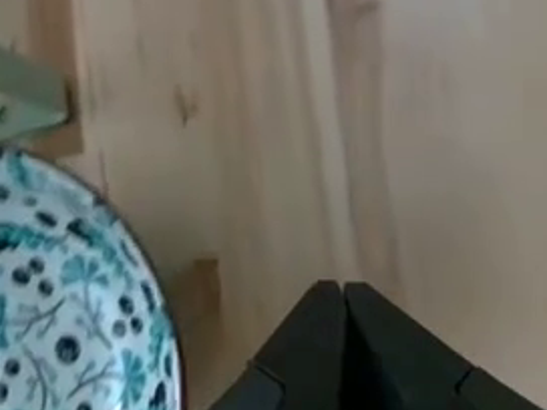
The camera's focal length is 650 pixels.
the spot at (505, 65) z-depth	0.192 meters.
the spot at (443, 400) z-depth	0.067 meters.
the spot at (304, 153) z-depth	0.206 meters.
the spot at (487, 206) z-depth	0.191 meters.
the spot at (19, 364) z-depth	0.217 meters.
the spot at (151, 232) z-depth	0.218 meters.
